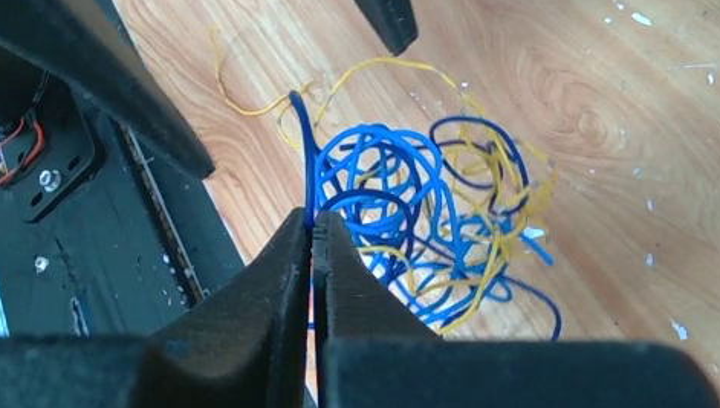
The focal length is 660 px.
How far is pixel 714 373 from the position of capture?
230 millimetres

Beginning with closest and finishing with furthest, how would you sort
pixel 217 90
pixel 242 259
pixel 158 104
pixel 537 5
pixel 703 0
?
pixel 158 104 → pixel 703 0 → pixel 537 5 → pixel 242 259 → pixel 217 90

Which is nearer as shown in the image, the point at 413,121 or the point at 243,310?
the point at 243,310

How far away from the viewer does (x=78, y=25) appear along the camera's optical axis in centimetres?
10.9

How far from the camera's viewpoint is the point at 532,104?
11.11 inches

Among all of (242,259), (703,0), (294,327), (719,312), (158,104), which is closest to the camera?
(294,327)

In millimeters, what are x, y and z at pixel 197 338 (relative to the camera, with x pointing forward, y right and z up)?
(77, -19, -15)

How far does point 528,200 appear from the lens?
272 millimetres

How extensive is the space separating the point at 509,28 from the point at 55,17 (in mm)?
231

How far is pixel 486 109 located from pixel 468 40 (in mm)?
37

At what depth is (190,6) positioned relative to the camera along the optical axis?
40.2 cm

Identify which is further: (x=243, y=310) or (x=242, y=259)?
(x=242, y=259)

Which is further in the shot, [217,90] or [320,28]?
[217,90]

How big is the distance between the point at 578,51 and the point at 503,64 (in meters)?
0.033

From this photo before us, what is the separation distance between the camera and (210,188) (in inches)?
14.01

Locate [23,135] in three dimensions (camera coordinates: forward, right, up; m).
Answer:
(0.431, -0.225, 0.046)

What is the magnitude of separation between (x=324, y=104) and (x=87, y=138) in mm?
166

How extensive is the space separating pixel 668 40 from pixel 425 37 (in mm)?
108

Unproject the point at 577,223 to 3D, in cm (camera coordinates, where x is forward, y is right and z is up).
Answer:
(26.2, 8.5, -0.7)

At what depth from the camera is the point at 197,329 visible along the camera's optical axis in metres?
0.082

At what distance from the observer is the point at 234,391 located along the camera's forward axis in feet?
0.152

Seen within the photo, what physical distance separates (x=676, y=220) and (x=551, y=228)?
0.149ft

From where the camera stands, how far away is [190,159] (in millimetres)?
136
